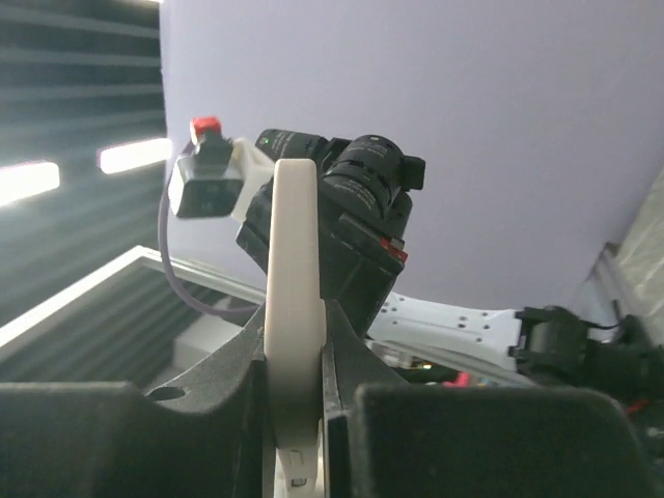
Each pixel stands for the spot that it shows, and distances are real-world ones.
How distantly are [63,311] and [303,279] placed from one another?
35.68 inches

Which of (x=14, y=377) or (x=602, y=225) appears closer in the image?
(x=602, y=225)

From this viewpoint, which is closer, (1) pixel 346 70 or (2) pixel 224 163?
(2) pixel 224 163

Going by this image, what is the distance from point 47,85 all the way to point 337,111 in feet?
5.945

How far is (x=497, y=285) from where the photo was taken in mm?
844

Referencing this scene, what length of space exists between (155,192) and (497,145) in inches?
106.51

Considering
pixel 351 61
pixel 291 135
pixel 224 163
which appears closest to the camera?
pixel 224 163

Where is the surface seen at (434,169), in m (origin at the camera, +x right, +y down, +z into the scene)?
(0.179, -0.139, 0.793)

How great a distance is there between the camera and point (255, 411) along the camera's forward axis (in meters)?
0.081

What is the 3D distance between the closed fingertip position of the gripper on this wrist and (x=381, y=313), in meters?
0.468

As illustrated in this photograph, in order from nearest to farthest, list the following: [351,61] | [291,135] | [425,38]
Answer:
1. [291,135]
2. [425,38]
3. [351,61]

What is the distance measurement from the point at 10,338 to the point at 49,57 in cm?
171.4

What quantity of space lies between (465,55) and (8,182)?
1.921 m

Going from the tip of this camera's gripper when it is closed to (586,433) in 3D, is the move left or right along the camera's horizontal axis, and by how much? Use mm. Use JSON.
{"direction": "right", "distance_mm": 27}

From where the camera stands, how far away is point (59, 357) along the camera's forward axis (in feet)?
8.837

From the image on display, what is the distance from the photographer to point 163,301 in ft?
11.743

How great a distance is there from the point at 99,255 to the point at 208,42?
2.235m

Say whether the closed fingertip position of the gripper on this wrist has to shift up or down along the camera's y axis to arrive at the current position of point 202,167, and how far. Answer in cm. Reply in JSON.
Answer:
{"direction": "up", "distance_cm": 7.0}

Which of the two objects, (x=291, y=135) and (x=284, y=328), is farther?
(x=291, y=135)

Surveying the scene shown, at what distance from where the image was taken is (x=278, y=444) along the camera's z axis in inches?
4.11

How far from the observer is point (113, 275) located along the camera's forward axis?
959 millimetres

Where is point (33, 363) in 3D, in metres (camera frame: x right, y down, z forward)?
(-1.711, 0.657, 2.524)

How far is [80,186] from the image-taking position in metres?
2.361

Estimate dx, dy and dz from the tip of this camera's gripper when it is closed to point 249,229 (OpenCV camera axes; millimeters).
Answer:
(-44, -30, 140)

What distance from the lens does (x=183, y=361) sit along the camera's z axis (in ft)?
12.661

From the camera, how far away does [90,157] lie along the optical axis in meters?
2.359

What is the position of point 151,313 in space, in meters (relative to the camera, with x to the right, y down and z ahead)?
(-1.408, 0.507, 3.483)
